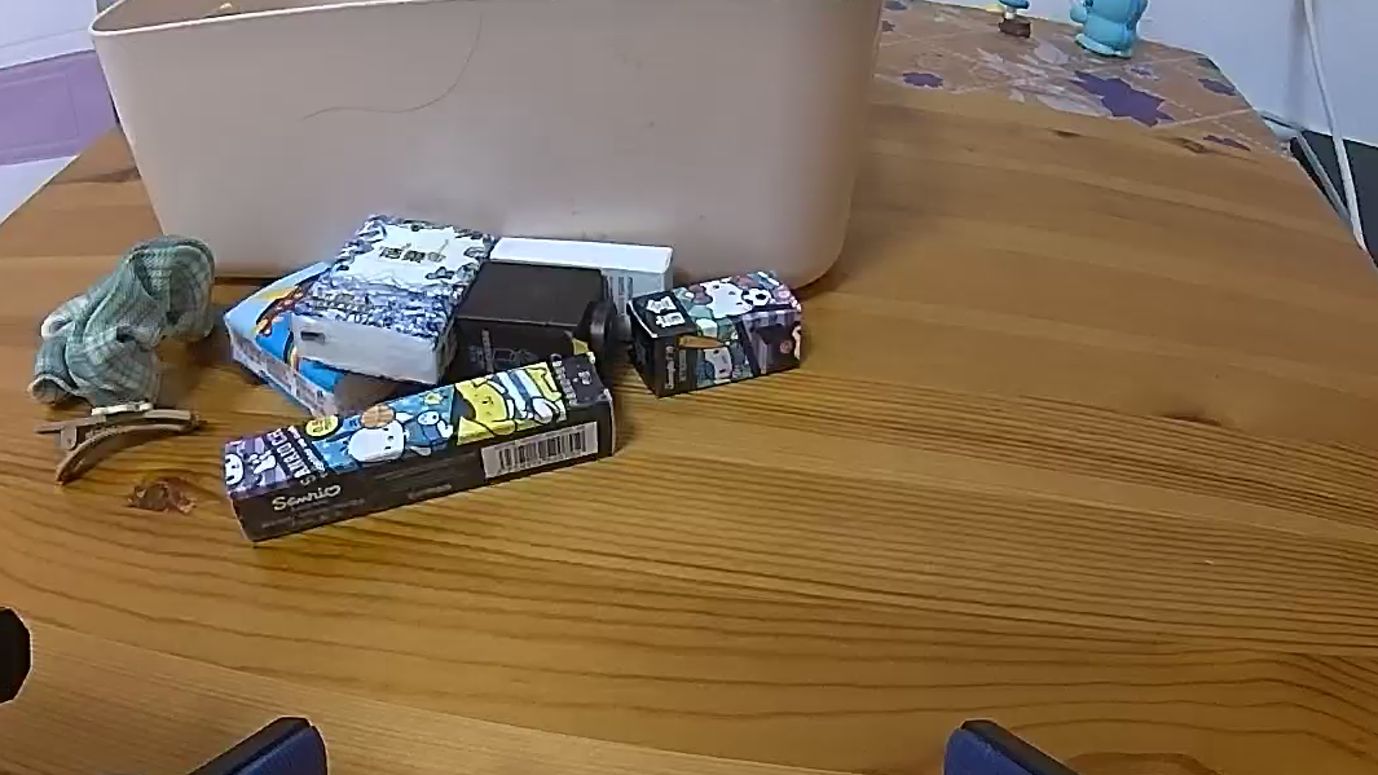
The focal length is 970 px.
Question: Turn this picture upside down. Is the metal hair clip then on the right or left of the blue figurine?
Answer: right

Question: Moving sideways at a steady speed, the green checked scrunchie would exit the picture slowest by heading which way, left or right?
Answer: right

Question: Tap the metal hair clip on its side nearest the blue figurine. Does it scoot right or left as the camera sees it?
Answer: left

